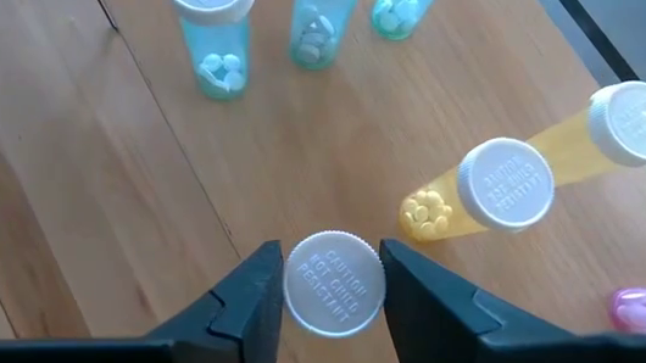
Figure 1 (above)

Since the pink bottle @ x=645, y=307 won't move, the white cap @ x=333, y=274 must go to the right in the image to meet it.
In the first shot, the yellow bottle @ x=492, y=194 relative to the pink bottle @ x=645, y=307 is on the left.
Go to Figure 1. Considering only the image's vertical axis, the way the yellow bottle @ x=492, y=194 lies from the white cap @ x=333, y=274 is up.
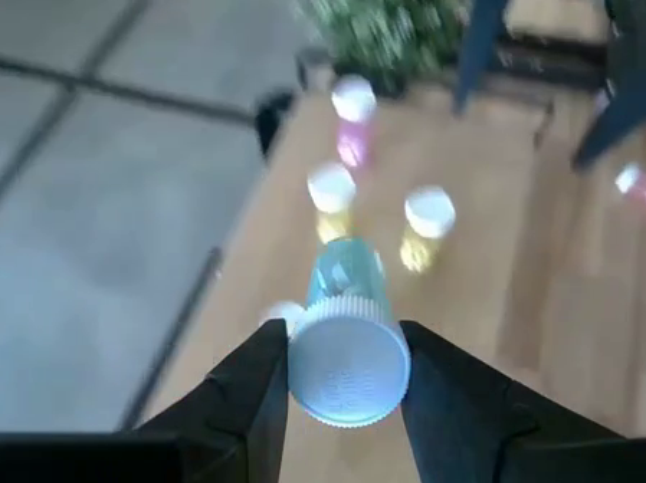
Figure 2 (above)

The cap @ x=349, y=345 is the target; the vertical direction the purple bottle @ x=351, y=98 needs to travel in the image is down.
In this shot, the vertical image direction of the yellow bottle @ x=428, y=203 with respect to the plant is down.
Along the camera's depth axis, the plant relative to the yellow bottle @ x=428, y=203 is farther.
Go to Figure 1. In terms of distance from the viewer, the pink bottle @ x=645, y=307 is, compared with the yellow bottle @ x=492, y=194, farther.
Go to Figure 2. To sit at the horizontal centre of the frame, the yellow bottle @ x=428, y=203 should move left.
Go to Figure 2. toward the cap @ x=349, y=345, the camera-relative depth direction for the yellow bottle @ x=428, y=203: closer
